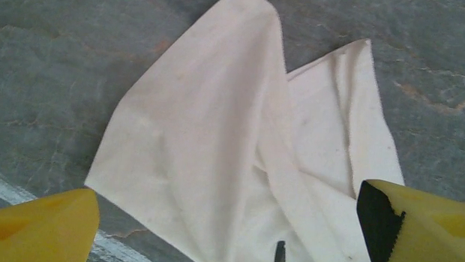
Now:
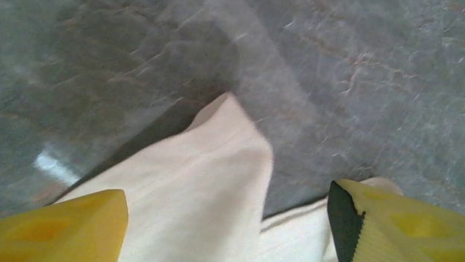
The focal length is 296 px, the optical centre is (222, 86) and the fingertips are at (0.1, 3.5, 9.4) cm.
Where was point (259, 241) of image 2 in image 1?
[288, 88]
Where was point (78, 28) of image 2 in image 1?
out of view
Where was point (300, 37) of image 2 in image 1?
out of view
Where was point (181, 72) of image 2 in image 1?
out of view
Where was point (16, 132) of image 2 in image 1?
[144, 8]
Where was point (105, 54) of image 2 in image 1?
out of view
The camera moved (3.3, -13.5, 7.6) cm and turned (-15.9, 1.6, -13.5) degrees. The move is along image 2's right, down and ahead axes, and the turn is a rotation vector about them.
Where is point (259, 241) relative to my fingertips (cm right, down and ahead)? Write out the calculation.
In image 1: (288, 88)
Lens distortion: small
Corrected for the turn = (288, 88) rotated by (15.9, -1.6, 13.5) degrees = (289, 20)
Shift in y = 20 − 241 = -221 px
Pixels from centre = 20 − 86 = -66 px
Depth = (focal length × move down − pixels from centre × move ahead) ÷ shift = (296 × (-13.5) − (-66) × 7.6) ÷ (-221) = (-3996 − (-501.6)) ÷ (-221) = -3494.4 ÷ (-221) = 15.8 cm
Right of the camera = (x − centre x) × depth ÷ focal length = (259 − 222) × 15.8 ÷ 296 = 2.0 cm
Down from the camera = (y − centre y) × depth ÷ focal length = (241 − 86) × 15.8 ÷ 296 = 8.3 cm
From the fingertips = (right, down, depth) − fingertips = (2.0, 8.3, 15.8) − (0.1, 3.5, 9.4) = (1.9, 4.8, 6.4) cm
Between the fingers? no
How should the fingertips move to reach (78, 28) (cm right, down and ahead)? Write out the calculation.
In image 1: out of view, so can't triangulate
Depth ≈ 9.7 cm
Right of the camera = (x − centre x) × depth ÷ focal length = (78 − 222) × 9.7 ÷ 296 = -4.7 cm
Down from the camera = (y − centre y) × depth ÷ focal length = (28 − 86) × 9.7 ÷ 296 = -1.9 cm
From the fingertips = (right, down, depth) − fingertips = (-4.7, -1.9, 9.7) − (0.1, 3.5, 9.4) = (-4.8, -5.4, 0.3) cm
Between the fingers? no
